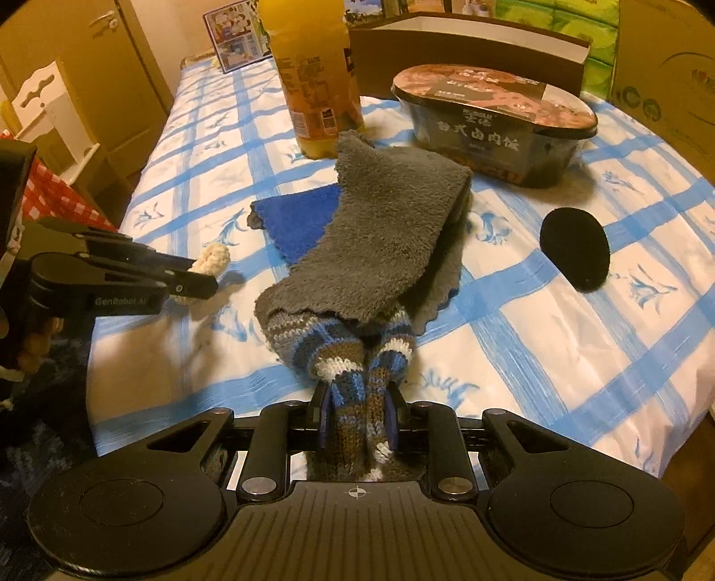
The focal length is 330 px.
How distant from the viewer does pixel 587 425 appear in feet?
0.544

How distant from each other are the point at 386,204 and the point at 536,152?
6.44 inches

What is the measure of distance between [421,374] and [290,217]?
0.169 meters

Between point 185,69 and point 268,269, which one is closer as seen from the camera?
point 268,269

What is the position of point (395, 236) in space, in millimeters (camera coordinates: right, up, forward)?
(24, 46, 207)

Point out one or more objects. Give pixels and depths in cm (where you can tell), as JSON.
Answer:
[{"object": "grey fluffy cloth", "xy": [380, 242], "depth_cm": 20.6}, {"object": "dark box", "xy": [465, 49], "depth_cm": 30.5}, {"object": "hair tie", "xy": [213, 259]}]

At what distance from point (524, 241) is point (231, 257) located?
0.863 ft

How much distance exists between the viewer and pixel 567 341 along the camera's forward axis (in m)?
0.201

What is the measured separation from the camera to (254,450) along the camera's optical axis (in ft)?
0.230

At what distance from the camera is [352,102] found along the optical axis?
13.06 inches

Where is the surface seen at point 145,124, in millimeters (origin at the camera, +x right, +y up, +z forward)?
(-1203, 1050, 1413)

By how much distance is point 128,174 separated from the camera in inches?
61.34

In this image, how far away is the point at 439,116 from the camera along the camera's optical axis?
0.887 ft

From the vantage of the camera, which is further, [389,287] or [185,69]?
[185,69]

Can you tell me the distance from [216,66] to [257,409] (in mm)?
1232

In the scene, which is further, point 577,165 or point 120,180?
point 120,180

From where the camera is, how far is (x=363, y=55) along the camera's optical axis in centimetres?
39.7

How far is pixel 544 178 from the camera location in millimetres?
278
